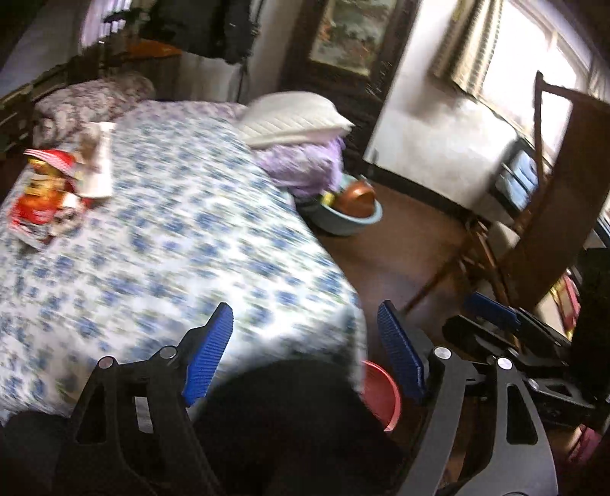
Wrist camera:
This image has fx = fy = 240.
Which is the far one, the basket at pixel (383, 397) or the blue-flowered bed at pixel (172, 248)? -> the basket
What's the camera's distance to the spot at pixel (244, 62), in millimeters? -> 1008 millimeters
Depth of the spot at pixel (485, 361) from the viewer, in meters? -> 0.089 meters
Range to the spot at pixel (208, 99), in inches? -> 50.7 inches
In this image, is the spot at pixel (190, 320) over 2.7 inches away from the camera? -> yes
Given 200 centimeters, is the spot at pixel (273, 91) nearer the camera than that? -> yes
